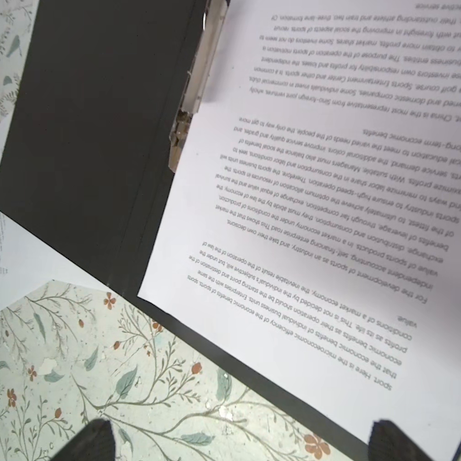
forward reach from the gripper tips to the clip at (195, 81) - 18 cm
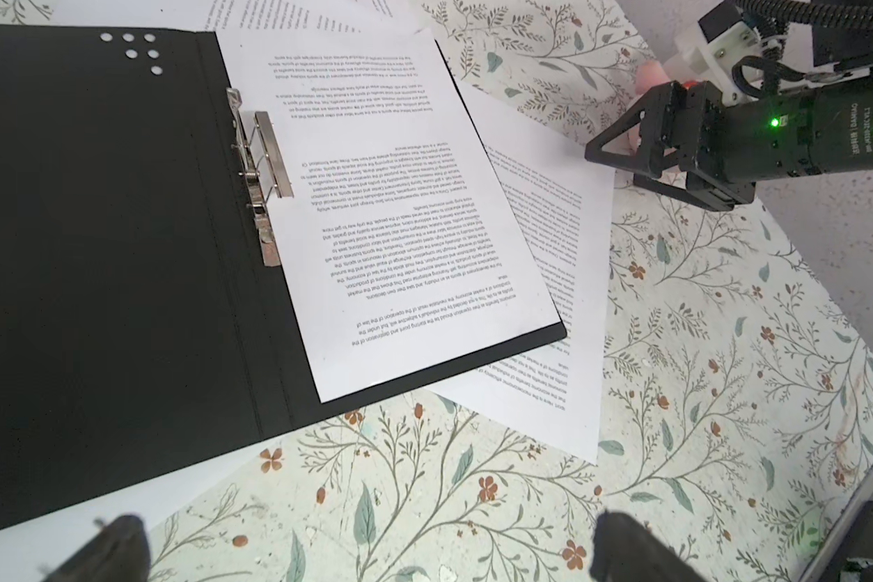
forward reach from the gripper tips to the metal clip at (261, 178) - 28 cm
